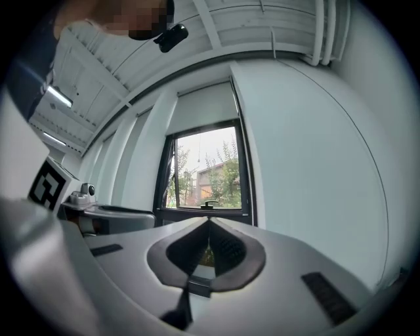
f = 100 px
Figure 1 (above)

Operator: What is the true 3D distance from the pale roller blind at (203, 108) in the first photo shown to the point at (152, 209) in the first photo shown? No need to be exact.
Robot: 42 inches
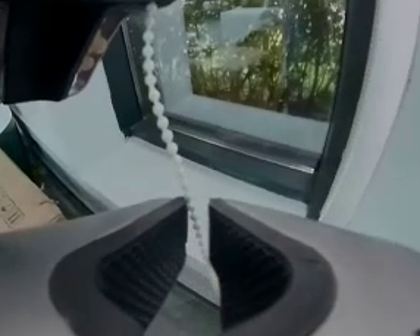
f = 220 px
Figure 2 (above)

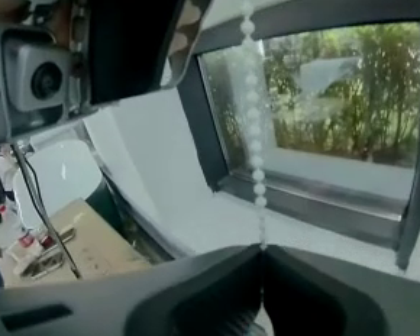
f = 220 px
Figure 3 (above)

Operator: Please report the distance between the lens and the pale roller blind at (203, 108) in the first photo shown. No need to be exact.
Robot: 36 inches
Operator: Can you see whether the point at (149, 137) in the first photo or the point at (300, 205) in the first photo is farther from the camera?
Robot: The point at (149, 137) in the first photo
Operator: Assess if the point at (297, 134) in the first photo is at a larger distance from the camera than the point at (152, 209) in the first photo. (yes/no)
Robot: No
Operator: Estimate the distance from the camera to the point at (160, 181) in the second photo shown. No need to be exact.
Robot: 30 inches
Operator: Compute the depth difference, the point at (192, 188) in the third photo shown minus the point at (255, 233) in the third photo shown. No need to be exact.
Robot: 9 inches
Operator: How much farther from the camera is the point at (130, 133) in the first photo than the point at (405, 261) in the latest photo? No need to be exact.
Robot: 36 inches
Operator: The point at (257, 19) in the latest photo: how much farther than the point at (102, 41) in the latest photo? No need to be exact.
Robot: 13 inches
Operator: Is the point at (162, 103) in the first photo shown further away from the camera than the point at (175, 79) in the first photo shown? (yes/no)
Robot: No
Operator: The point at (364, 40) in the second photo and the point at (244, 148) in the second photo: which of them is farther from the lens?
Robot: The point at (244, 148) in the second photo
